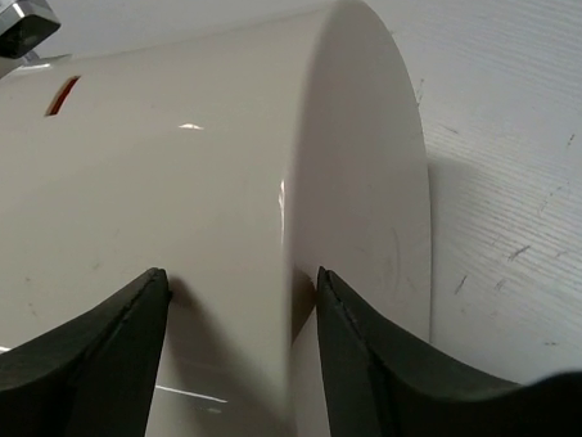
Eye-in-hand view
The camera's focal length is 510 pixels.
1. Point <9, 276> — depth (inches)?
6.9 inches
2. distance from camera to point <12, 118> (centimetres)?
19.8 centimetres
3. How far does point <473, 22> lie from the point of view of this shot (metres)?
0.375 metres
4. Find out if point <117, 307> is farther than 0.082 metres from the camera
yes
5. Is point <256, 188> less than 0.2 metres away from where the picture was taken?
yes
